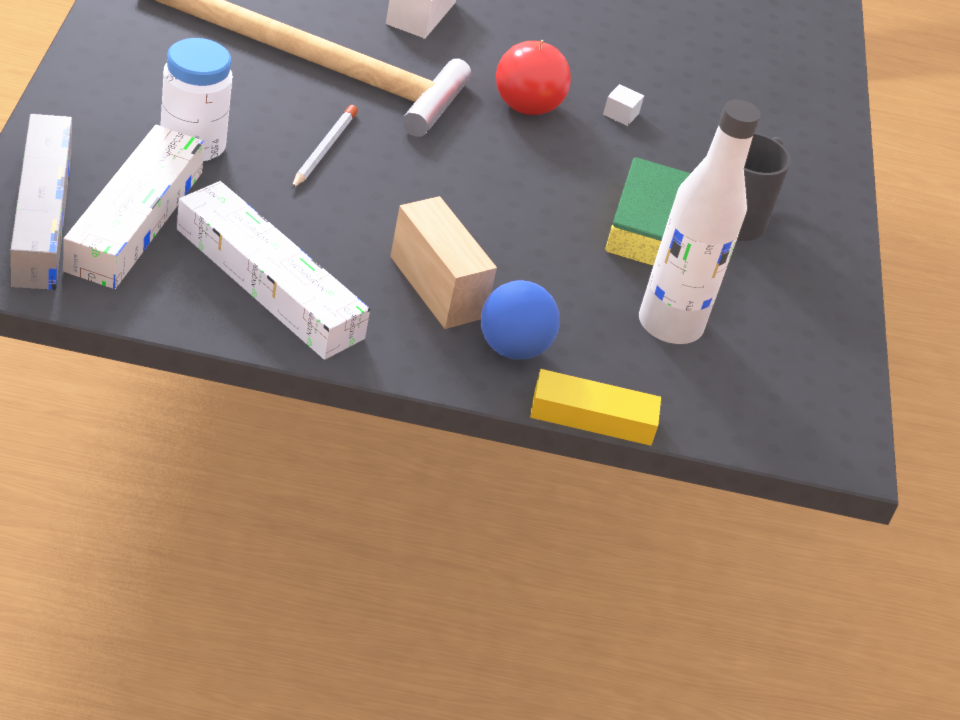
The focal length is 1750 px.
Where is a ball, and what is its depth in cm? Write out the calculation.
Position in the image: (520, 320)
Opposite edges: (481, 320), (559, 320)
Span in pixels = 559 − 481 = 78 px
True span ≈ 6.5 cm
Depth = focal length × true span / span in pixels = 1750 × 6.5 / 78 = 145.8 cm
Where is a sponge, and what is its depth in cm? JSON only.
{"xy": [644, 210], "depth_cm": 161.0}
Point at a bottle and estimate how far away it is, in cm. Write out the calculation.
Position in the image: (701, 233)
Opposite edges: (671, 210), (738, 232)
Span in pixels = √((738 − 671)² + (232 − 210)²) = 71 px
True span ≈ 5.8 cm
Depth = focal length × true span / span in pixels = 1750 × 5.8 / 71 = 143.0 cm
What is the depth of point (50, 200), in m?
1.469
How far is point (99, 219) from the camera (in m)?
1.469
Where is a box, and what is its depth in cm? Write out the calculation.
Position in the image: (41, 203)
Opposite edges: (18, 199), (65, 204)
Span in pixels = √((65 − 18)² + (204 − 199)²) = 47 px
True span ≈ 3.9 cm
Depth = focal length × true span / span in pixels = 1750 × 3.9 / 47 = 145.2 cm
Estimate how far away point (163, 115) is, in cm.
158.1
